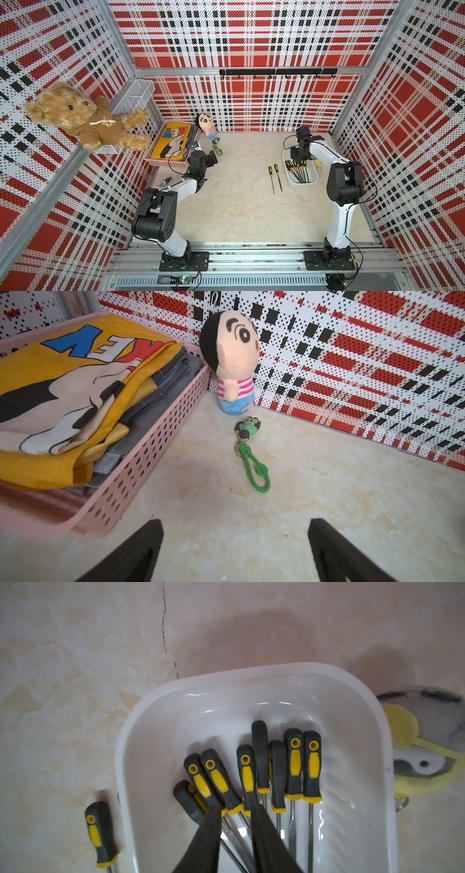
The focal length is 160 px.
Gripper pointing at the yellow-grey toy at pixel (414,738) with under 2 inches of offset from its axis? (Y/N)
N

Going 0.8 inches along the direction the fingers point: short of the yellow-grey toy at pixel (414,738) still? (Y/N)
Y

